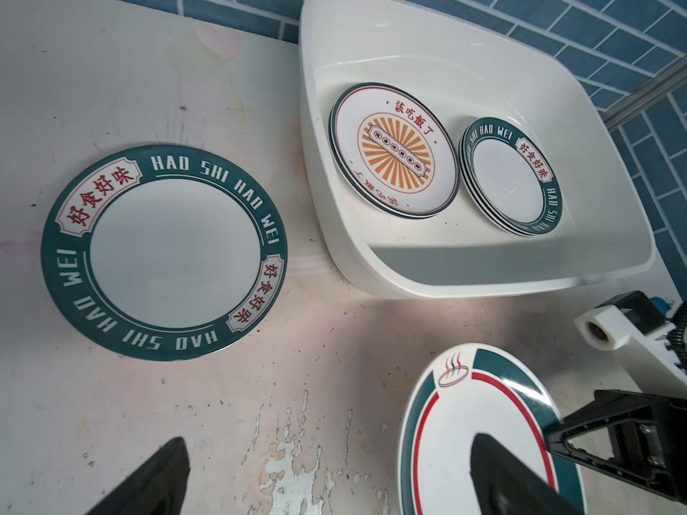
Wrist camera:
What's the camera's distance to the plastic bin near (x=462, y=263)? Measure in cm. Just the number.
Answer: 37.9
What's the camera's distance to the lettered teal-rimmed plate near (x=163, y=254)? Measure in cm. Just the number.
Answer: 24.4
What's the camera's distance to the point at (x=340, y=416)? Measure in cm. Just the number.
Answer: 25.4
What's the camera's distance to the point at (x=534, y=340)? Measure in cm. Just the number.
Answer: 38.8
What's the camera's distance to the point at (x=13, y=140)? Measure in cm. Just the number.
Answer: 23.5
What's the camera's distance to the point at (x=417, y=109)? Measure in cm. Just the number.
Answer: 41.6
